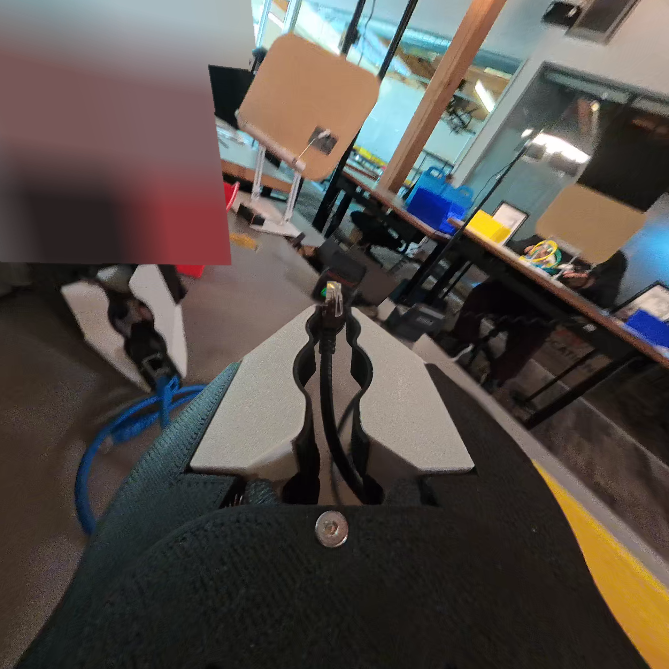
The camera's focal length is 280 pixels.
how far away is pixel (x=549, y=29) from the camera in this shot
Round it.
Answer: About 2.9 m
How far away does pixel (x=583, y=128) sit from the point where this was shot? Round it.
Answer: About 2.9 m
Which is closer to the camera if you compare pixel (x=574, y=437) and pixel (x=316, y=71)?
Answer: Pixel (x=316, y=71)
